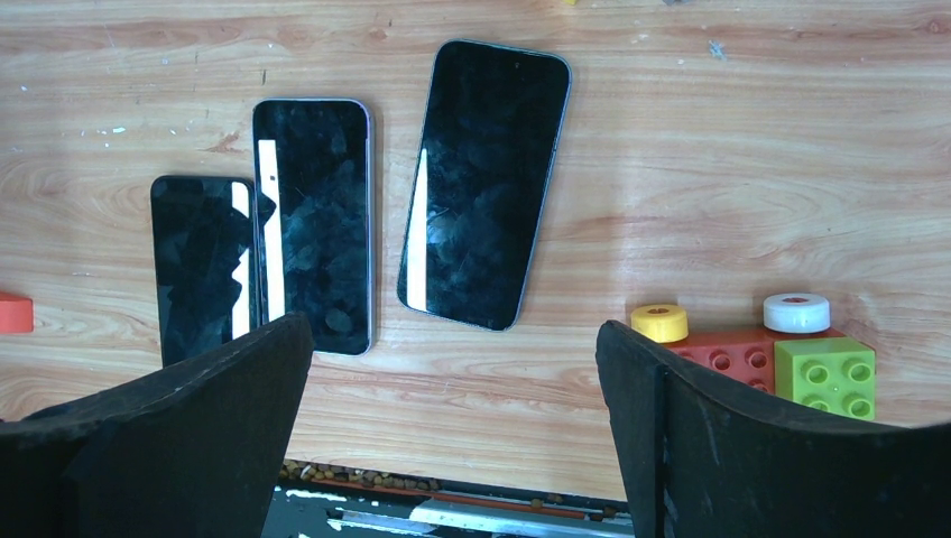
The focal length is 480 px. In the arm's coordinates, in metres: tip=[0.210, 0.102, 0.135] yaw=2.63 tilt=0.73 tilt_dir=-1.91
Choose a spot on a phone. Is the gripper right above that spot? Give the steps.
Phone: pixel (500, 86)
Spot straight below the gripper: (496, 266)
Gap right in the picture ≈ 0.003 m
Gap up in the picture ≈ 0.092 m
Picture right, in the arm's axes = (cos(yaw), sin(yaw)) = (cos(2.63), sin(2.63)) = (-0.872, 0.490)
Picture up, in the arm's axes = (-sin(yaw), cos(yaw)) = (-0.490, -0.872)
Move = gap right × picture right + gap up × picture up = 0.003 × (-0.872, 0.490) + 0.092 × (-0.490, -0.872) = (-0.048, -0.079) m
Goal = tip + move = (0.210, 0.102) + (-0.048, -0.079) = (0.162, 0.023) m
Distance to move = √((-0.048)² + (-0.079)²) = 0.092 m
Lined up (within 0.02 m)? 0.092 ≥ 0.02, so no
